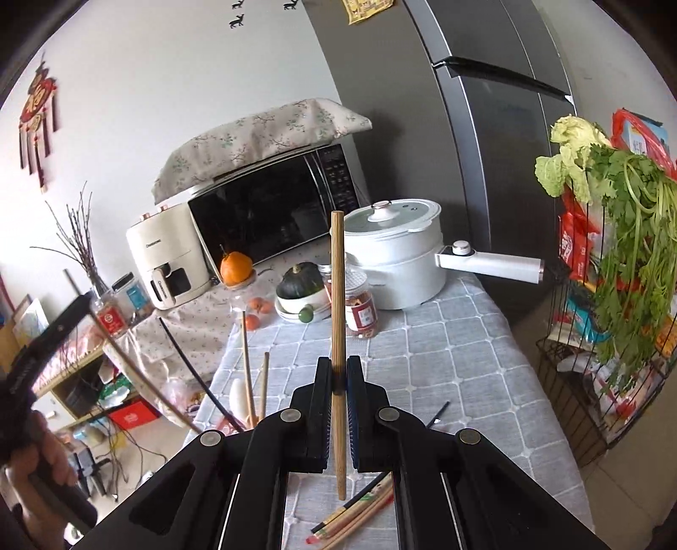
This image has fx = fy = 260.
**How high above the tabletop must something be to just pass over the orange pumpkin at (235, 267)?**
0.188 metres

